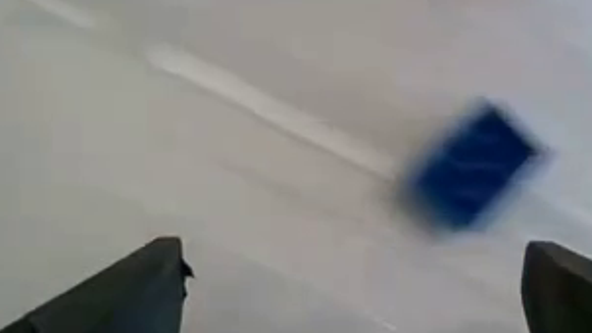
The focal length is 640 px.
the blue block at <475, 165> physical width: 3.3 centimeters
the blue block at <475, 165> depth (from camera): 25.2 centimeters
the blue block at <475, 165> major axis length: 5.5 centimeters
